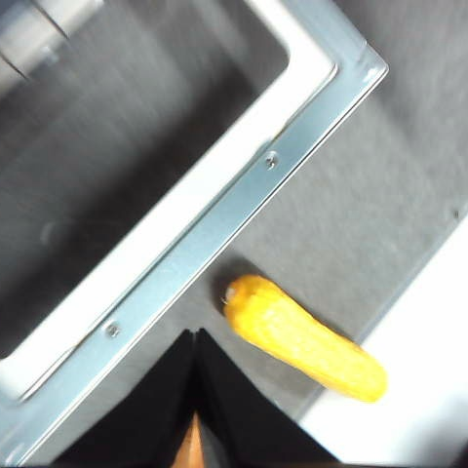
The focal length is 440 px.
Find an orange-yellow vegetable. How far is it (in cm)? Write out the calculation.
Position in the image: (262, 314)
Edge pixels: (289, 363), (319, 322)
Apparent size = sqrt((319 - 289)^2 + (363 - 322)^2) = 51 px
Actual size: about 3.3 cm
Distance from the camera = focal length * actual size / apparent size = 440 * 3.3 / 51 = 28.5 cm
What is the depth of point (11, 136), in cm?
24.9
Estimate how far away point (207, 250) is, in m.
0.234
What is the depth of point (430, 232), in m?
0.337
